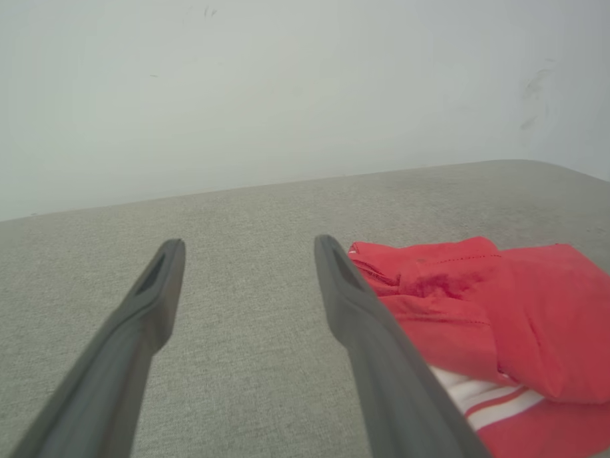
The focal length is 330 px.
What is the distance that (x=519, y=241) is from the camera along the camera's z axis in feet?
1.22

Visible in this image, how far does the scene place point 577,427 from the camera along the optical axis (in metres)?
0.20

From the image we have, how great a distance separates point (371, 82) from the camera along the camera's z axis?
0.67m

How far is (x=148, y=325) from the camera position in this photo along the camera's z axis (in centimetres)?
7.6

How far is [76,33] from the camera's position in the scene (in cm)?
46.5

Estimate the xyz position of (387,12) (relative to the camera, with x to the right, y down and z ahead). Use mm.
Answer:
(155, -406, 613)

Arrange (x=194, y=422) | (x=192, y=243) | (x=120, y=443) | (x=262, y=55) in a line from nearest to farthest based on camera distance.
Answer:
(x=120, y=443)
(x=194, y=422)
(x=192, y=243)
(x=262, y=55)

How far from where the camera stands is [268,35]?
1.843 ft

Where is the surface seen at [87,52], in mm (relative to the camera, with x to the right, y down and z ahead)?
(-355, -291, 482)

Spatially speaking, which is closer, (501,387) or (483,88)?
(501,387)

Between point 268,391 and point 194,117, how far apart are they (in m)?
0.52

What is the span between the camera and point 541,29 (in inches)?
29.00

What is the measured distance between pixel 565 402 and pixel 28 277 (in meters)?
0.44

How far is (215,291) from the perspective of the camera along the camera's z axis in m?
0.28

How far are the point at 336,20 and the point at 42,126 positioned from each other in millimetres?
558

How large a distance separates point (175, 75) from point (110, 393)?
0.60m

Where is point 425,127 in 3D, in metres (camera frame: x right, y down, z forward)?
(0.270, -0.230, 0.759)

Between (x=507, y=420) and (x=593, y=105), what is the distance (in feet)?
3.41

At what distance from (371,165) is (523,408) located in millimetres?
609

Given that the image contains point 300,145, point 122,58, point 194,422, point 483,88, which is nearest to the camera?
point 194,422

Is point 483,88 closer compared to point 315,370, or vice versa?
point 315,370

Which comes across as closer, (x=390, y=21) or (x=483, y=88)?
(x=390, y=21)

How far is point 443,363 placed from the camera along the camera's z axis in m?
0.21
